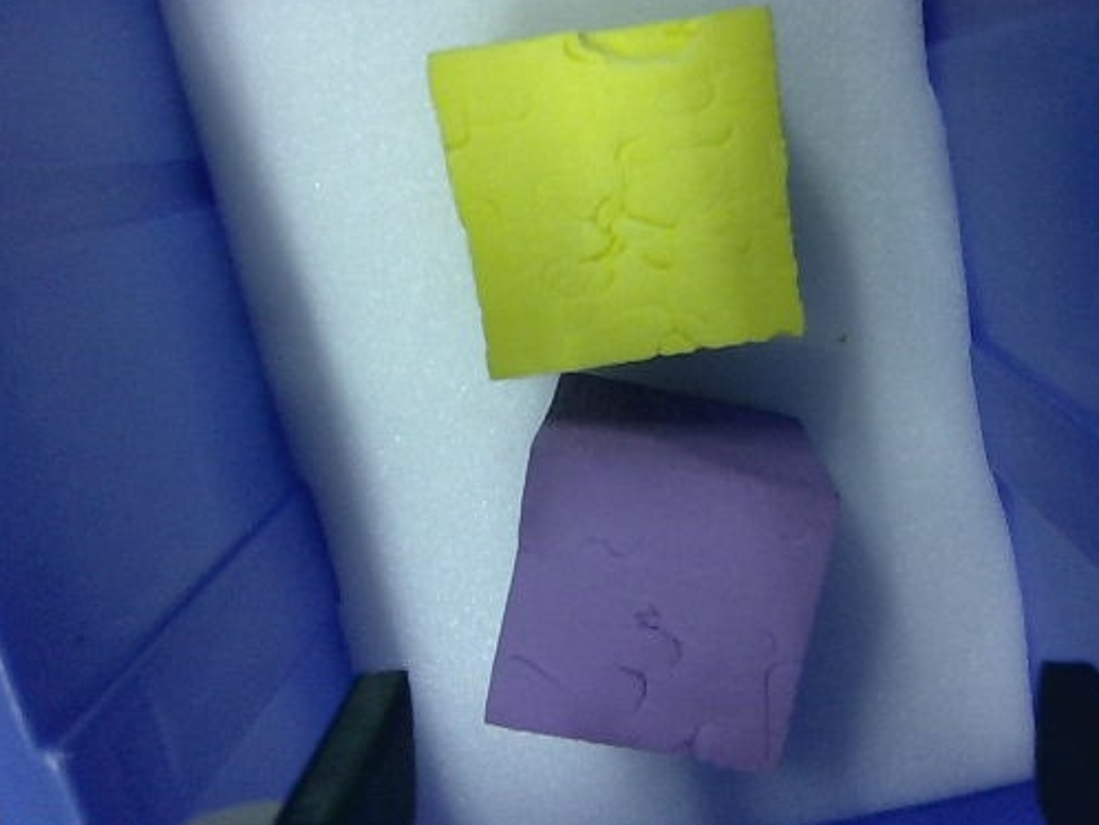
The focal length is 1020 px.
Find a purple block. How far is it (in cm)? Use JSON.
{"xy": [663, 598], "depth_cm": 19.7}
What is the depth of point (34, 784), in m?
0.16
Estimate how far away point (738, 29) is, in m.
0.18
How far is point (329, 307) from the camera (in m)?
0.25
